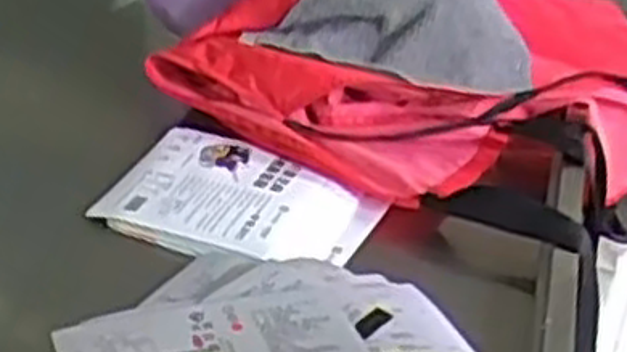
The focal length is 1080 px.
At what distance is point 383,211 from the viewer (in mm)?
727

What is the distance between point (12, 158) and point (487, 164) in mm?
727

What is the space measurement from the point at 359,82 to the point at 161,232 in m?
0.196

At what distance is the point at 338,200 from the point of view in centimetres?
72.2

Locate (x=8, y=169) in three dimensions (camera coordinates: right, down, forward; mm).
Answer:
(-387, -7, 1351)

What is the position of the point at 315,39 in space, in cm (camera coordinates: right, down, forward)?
(0.2, -10.4, 82.3)

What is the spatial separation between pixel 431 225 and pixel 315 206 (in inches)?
3.03

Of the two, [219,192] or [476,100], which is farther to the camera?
[476,100]

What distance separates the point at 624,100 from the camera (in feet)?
2.933

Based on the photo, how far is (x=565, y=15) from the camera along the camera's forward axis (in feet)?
3.142

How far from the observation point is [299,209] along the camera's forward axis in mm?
697

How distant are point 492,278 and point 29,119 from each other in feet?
2.455

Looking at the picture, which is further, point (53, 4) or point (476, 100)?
point (53, 4)

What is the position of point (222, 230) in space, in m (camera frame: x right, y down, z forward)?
(-0.056, 0.034, 0.672)

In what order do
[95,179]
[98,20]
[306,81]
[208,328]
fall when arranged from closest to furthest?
[208,328] < [306,81] < [98,20] < [95,179]

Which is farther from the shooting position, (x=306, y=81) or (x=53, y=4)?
(x=53, y=4)

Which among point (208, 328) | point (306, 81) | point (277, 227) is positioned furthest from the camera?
point (306, 81)

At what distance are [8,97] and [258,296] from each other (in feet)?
2.577

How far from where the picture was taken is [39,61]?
1286mm

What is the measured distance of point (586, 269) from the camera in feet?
2.314

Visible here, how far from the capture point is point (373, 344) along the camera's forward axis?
571mm

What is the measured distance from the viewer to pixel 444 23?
0.823 metres

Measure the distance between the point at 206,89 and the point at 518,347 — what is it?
0.937 feet
